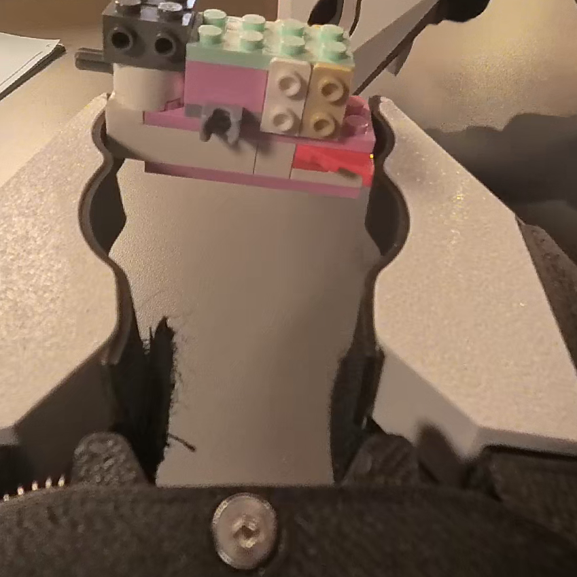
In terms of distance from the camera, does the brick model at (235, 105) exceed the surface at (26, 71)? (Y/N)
N

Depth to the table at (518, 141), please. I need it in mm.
266

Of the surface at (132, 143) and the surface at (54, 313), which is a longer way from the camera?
surface at (132, 143)

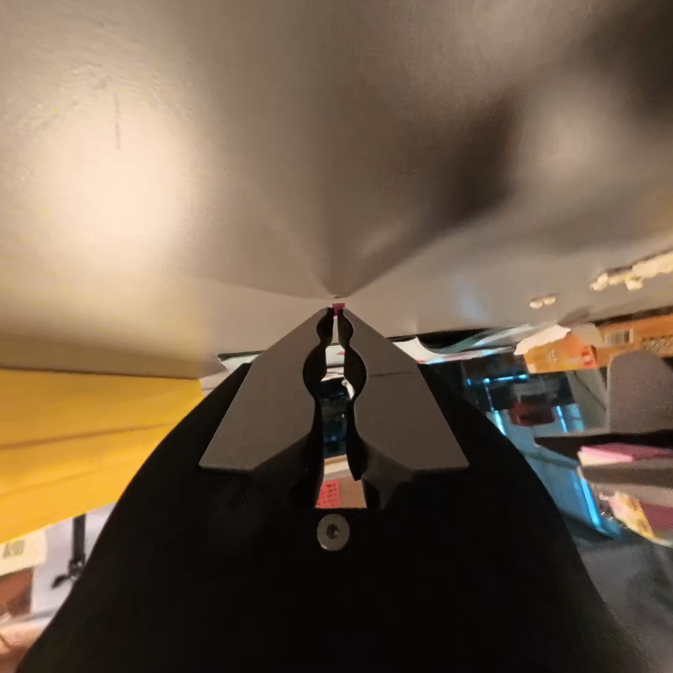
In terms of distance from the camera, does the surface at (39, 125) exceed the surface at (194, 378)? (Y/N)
N

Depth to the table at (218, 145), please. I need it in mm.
59

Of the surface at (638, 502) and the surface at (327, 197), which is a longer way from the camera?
surface at (638, 502)

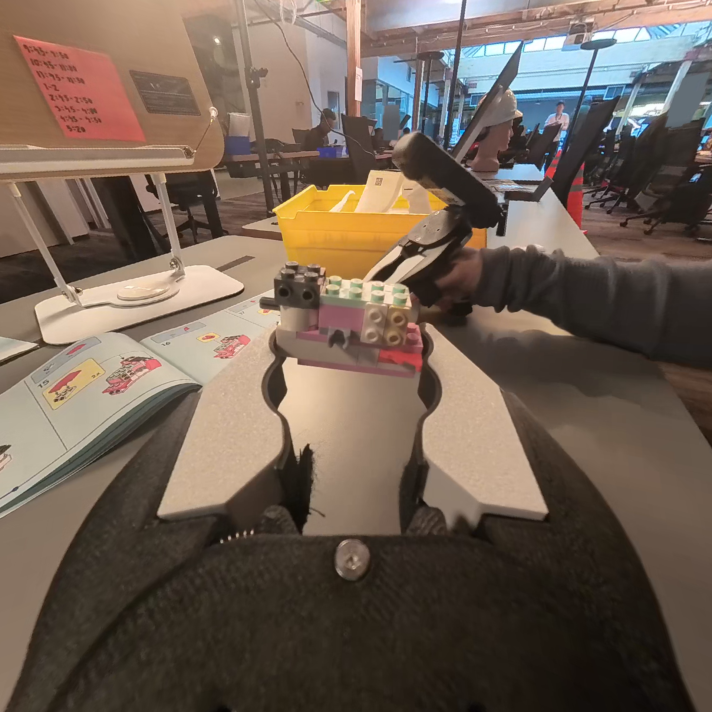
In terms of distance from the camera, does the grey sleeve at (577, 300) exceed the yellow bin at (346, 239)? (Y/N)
N

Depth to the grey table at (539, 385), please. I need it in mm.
262

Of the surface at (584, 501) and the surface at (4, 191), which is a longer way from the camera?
surface at (4, 191)

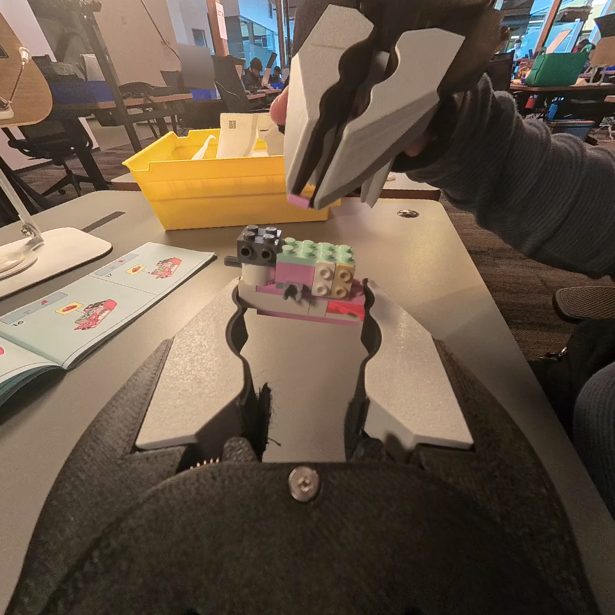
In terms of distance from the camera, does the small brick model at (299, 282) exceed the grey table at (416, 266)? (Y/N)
N

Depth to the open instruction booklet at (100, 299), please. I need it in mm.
281

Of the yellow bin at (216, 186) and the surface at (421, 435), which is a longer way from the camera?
yellow bin at (216, 186)

